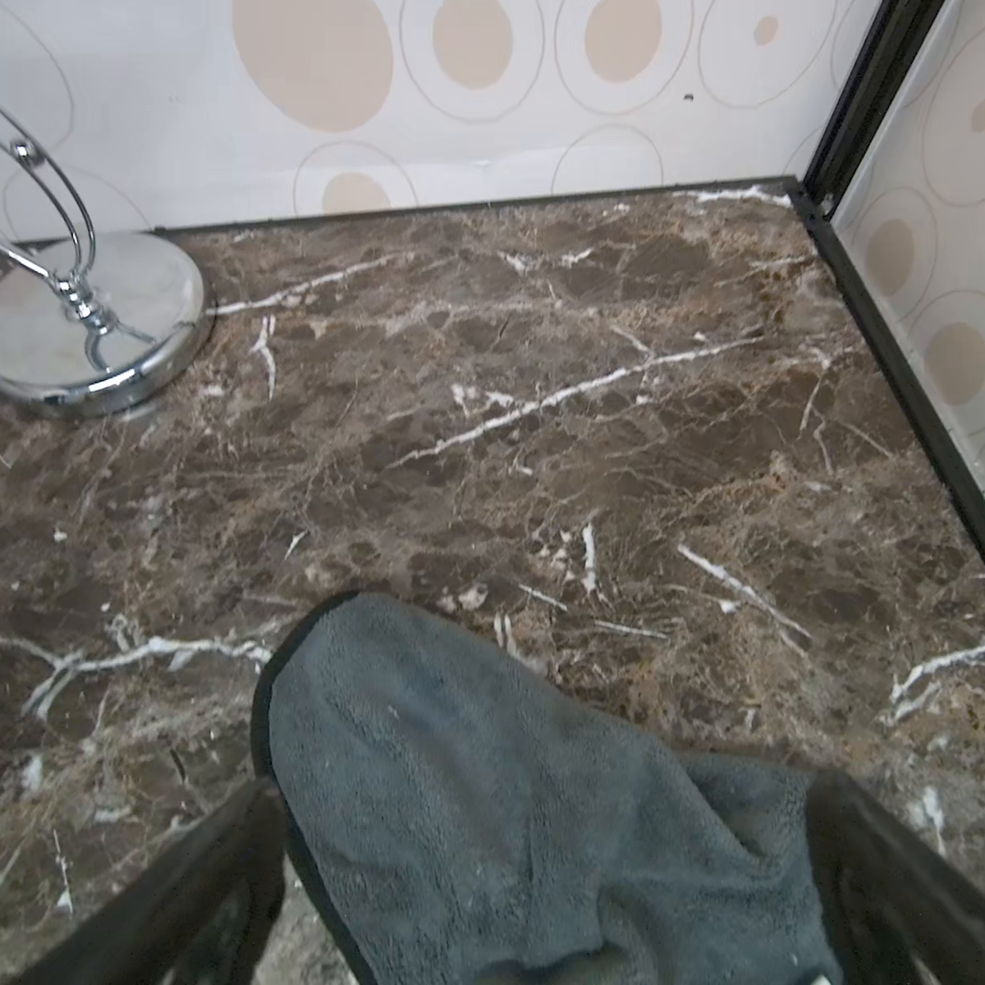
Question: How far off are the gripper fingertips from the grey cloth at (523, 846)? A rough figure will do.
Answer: 0.18 m from the fingertips.

